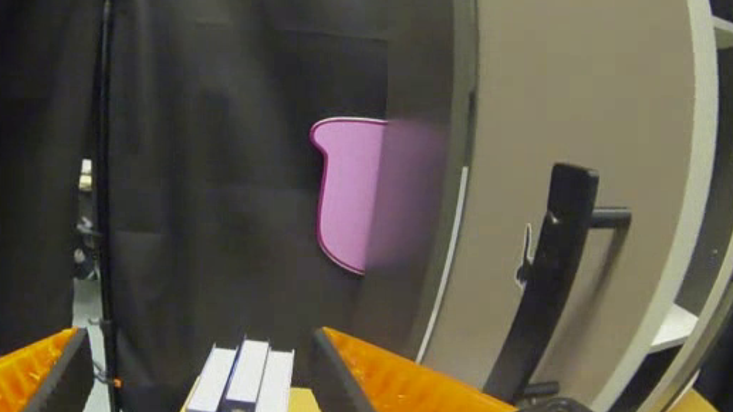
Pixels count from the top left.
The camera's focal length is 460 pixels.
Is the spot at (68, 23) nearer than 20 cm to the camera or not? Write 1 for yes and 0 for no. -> 0
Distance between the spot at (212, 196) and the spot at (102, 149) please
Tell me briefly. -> Approximately 19.0 cm.
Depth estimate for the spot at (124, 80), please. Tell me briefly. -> Roughly 56.7 cm.
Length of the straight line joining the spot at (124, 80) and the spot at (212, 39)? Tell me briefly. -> Best guess: 15.3 cm.
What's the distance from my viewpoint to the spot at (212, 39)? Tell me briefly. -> Around 60.8 cm.
